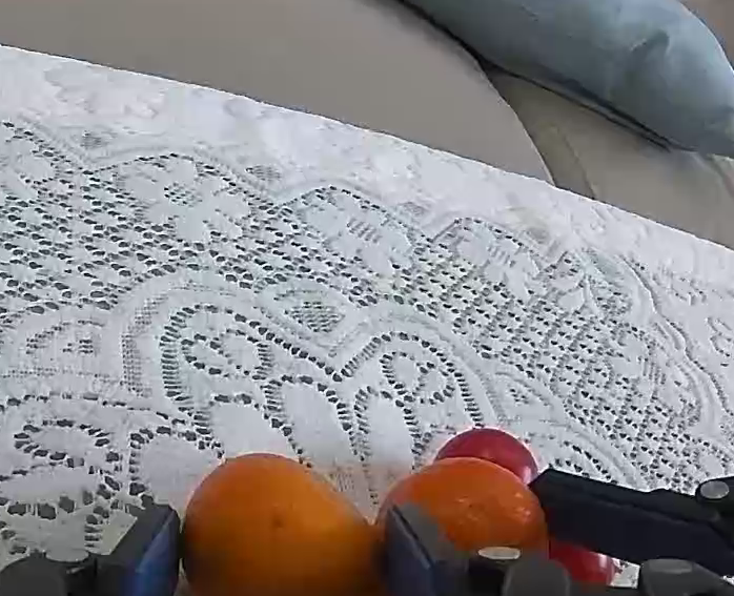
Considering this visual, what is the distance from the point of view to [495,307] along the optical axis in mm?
329

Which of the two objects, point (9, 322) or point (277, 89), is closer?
point (9, 322)

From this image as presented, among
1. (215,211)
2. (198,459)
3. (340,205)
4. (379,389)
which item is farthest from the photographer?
(340,205)

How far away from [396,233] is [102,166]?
0.129m

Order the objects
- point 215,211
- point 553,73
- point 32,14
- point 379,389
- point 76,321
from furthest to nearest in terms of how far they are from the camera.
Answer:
point 553,73
point 32,14
point 215,211
point 379,389
point 76,321

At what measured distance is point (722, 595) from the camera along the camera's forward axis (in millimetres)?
86

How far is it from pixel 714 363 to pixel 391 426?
0.236 m

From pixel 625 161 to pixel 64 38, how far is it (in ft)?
1.504

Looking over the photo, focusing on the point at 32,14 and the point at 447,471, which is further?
the point at 32,14

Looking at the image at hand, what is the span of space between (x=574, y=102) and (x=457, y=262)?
1.351 feet

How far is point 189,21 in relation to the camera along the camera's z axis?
0.447 metres

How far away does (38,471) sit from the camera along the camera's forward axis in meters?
0.171

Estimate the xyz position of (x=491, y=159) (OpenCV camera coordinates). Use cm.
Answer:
(8.2, -9.1, 50.6)

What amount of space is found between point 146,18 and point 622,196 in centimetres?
37.6

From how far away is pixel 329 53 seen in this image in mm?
501

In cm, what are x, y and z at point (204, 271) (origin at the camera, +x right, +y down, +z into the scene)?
(-5.5, -0.9, 26.2)

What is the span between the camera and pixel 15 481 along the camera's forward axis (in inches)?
6.51

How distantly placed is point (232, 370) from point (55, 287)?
60 millimetres

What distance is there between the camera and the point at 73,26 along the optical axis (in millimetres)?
387

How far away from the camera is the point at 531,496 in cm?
17.4

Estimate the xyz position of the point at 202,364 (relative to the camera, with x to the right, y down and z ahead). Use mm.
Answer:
(-48, 19, 225)

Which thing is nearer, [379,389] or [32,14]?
[379,389]

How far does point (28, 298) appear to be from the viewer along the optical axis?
0.704 ft
